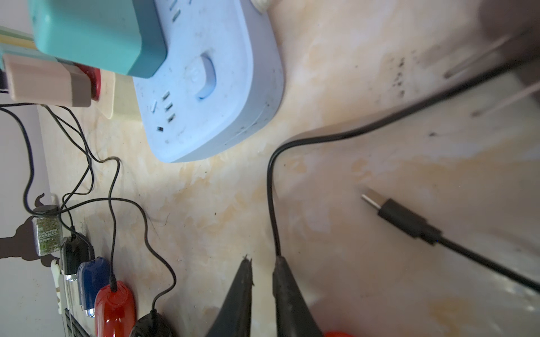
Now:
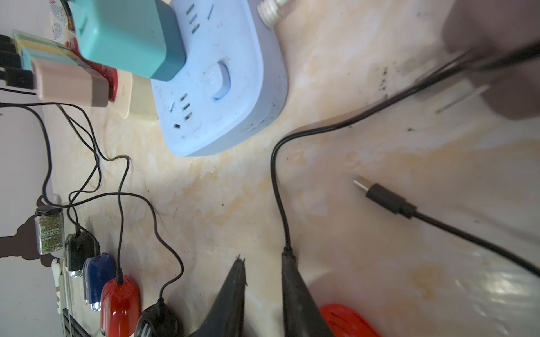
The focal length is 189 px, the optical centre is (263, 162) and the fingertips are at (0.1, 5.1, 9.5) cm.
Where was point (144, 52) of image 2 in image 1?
[113, 44]
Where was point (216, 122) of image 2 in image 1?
[201, 126]
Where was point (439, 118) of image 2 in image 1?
[471, 121]
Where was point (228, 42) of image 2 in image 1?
[213, 31]
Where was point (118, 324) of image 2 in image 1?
[113, 333]
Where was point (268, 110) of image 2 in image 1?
[261, 111]
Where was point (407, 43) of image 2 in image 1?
[430, 26]
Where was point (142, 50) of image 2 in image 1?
[110, 42]
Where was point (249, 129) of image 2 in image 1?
[240, 132]
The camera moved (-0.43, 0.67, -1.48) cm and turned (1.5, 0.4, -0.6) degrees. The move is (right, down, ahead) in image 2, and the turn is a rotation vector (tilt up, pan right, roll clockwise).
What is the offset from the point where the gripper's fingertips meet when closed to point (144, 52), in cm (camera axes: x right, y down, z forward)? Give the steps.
Same point in image 1: (113, 44)
Lens distortion: small
Without the rotation = (113, 44) rotated by (-1.5, -0.4, 0.6) degrees = (114, 49)
Disparity in x = 114 - 144 = -30 px
Pixels from centre = 114 - 263 = -149 px
Depth = (focal length * move right - pixels from centre * move ahead) / disparity = (189 * (-0.43) - (-149) * (-1.48)) / (-30) = (-81.27 - 220.52) / (-30) = -301.79 / (-30) = 10.1 cm
Right of the camera ~ -6.4 cm
Down from the camera ~ -5.5 cm
Offset = (right, down, depth) - fingertips = (-6.4, -5.5, 10.1) - (0.1, 5.1, 9.5) = (-6.5, -10.6, 0.6) cm
Between the fingers? no
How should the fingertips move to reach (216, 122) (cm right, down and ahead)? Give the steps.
Same point in image 1: (201, 126)
Lens distortion: small
Without the rotation = (201, 126) rotated by (-1.5, -0.4, 0.6) degrees = (200, 130)
Disparity in x = 200 - 216 = -16 px
Pixels from centre = 200 - 263 = -63 px
Depth = (focal length * move right - pixels from centre * move ahead) / disparity = (189 * (-0.43) - (-63) * (-1.48)) / (-16) = (-81.27 - 93.24) / (-16) = -174.51 / (-16) = 10.9 cm
Right of the camera ~ -2.7 cm
Down from the camera ~ -2.1 cm
Offset = (right, down, depth) - fingertips = (-2.7, -2.1, 10.9) - (0.1, 5.1, 9.5) = (-2.8, -7.2, 1.4) cm
Between the fingers? no
